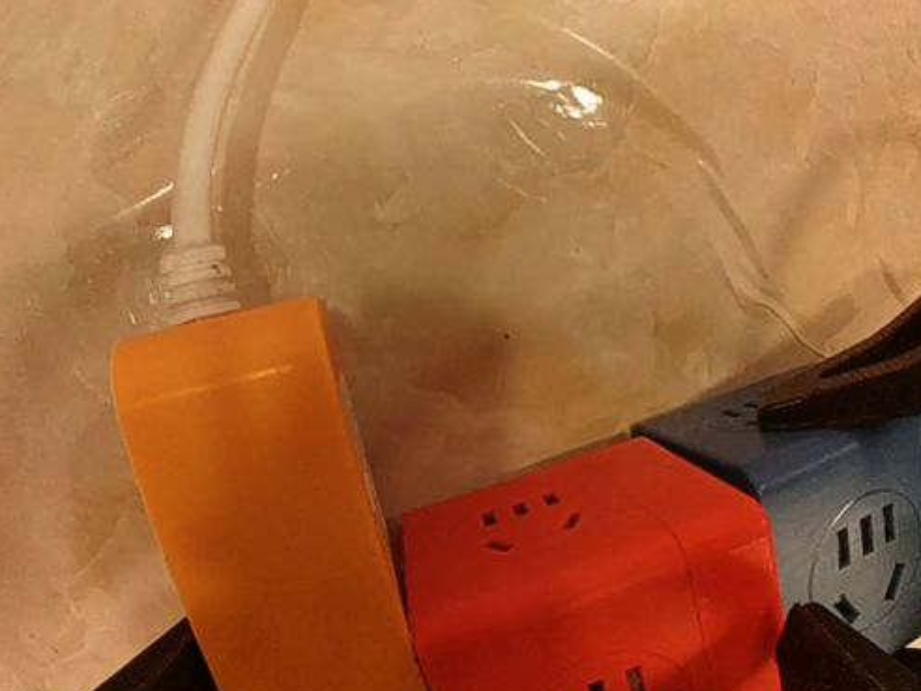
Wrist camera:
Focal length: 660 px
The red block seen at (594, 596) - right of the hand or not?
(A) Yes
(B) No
A
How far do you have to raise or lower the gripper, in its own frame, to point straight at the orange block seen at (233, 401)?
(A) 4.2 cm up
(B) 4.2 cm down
A
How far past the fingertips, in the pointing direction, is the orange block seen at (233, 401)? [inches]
0.3 in
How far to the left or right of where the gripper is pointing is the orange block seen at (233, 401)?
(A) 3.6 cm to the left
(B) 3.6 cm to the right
A
